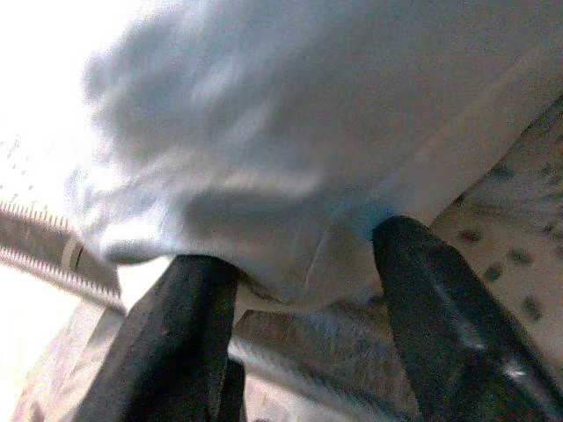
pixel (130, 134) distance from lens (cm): 7.4
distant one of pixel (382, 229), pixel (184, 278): pixel (382, 229)
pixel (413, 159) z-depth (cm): 8.7
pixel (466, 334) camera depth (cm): 5.8
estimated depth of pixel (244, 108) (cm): 6.6
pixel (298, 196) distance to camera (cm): 7.6
